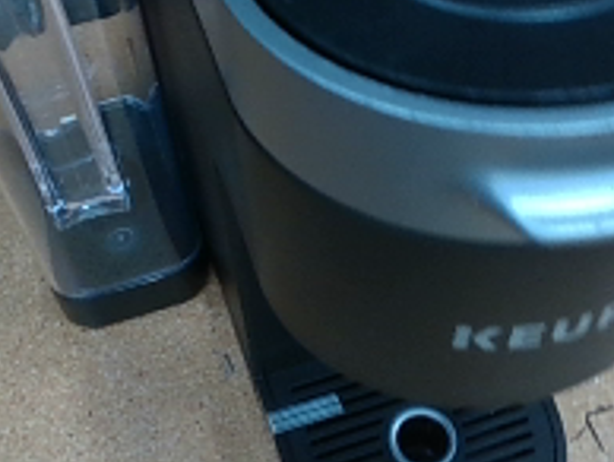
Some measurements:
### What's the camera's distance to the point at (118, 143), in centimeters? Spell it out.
thirty-eight centimetres

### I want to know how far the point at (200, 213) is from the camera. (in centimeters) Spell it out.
forty-two centimetres

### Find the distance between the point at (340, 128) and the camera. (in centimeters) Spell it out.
seventeen centimetres

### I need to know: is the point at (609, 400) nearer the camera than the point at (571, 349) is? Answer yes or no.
no

